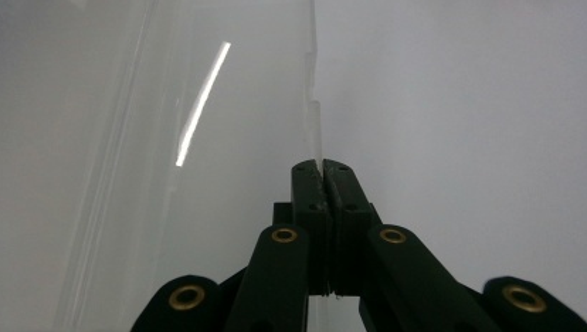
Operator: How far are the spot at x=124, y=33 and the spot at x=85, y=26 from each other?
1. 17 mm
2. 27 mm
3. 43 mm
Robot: 3. 43 mm
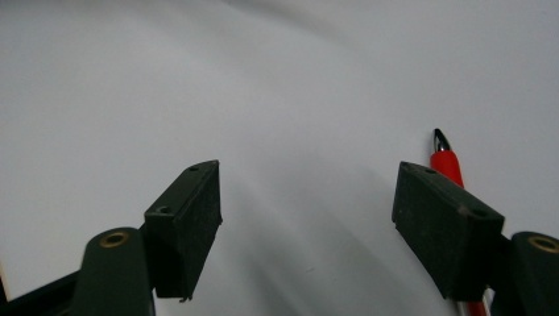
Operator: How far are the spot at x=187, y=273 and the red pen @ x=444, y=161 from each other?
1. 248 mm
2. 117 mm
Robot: 2. 117 mm
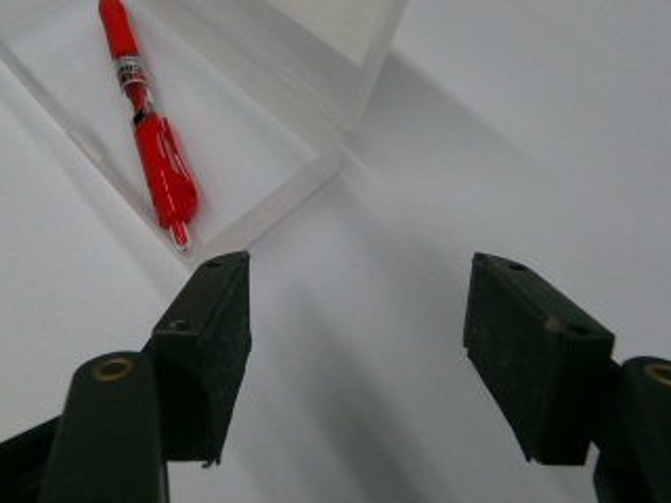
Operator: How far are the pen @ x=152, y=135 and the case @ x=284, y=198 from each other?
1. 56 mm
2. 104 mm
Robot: 1. 56 mm
